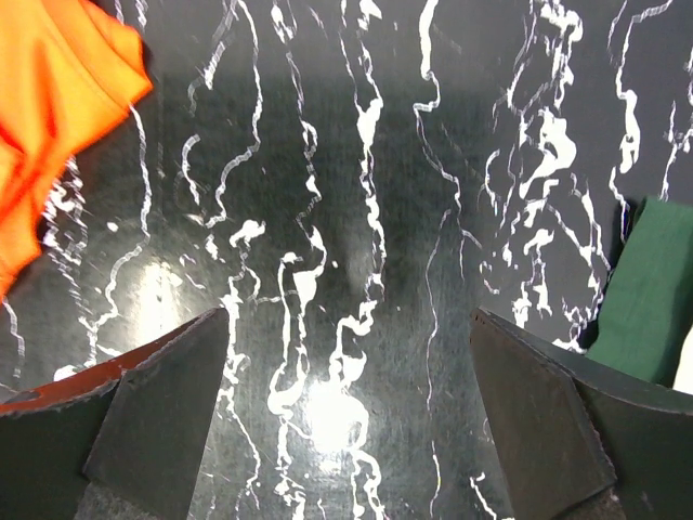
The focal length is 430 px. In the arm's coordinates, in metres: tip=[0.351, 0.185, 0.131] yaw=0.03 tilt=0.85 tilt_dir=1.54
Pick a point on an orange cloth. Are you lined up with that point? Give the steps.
Orange cloth: at (73, 75)
Going straight down, the gripper lands at: (334, 290)
Error right in the image ≈ -0.143 m
Error up in the image ≈ 0.122 m
Image right, in the arm's axes = (cos(yaw), sin(yaw)) = (cos(0.03), sin(0.03)) = (1.000, 0.030)
Image up, in the arm's axes = (-sin(yaw), cos(yaw)) = (-0.030, 1.000)
Move = error right * image right + error up * image up = -0.143 * (1.000, 0.030) + 0.122 * (-0.030, 1.000) = (-0.147, 0.118) m
Target = tip + move = (0.351, 0.185) + (-0.147, 0.118) = (0.204, 0.303) m
Length of the move = sqrt((-0.147)^2 + 0.118^2) = 0.189 m
Lined up (within 0.02 m)? 0.189 >= 0.02, so no
